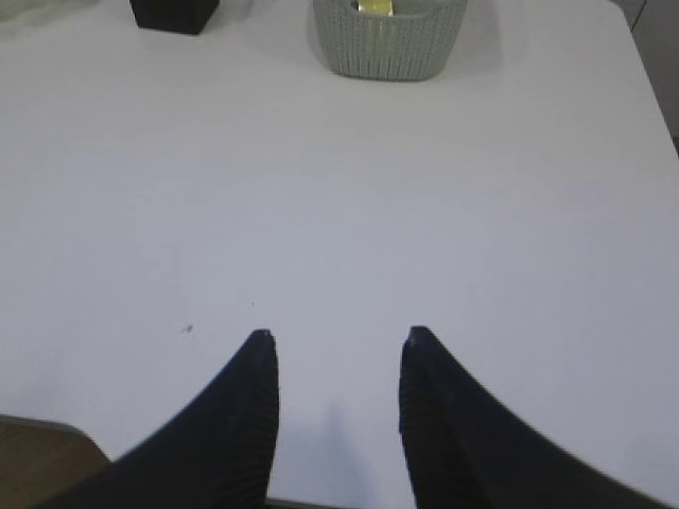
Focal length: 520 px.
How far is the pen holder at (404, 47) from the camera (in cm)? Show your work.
Actual size ≈ 13.0 cm
Edge pixels: (319, 40), (454, 40)
Apparent size = 454 − 319 = 135 px
Depth = focal length × actual size / apparent size = 520 × 13.0 / 135 = 50.1 cm
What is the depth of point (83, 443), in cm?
31.9
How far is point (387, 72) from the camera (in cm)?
52.1
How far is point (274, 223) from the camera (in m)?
0.421
